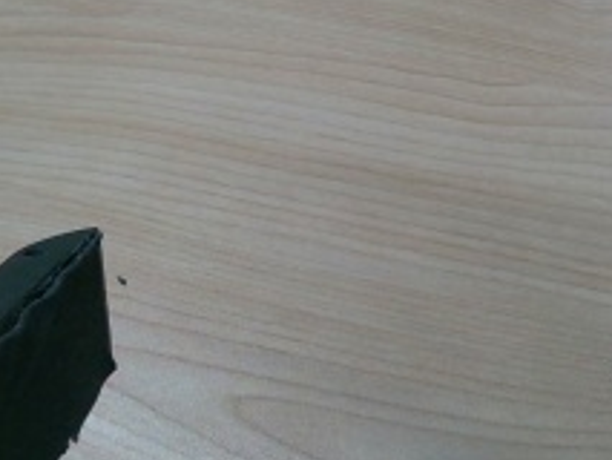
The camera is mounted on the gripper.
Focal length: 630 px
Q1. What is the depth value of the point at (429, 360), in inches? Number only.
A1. 5.7

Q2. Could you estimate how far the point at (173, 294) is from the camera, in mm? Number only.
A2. 162

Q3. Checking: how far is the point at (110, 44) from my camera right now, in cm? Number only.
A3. 23.2

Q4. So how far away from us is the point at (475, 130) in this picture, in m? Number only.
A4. 0.190

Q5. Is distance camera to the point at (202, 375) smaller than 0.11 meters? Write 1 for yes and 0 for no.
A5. 0

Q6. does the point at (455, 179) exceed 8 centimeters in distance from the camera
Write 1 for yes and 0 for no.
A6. 1

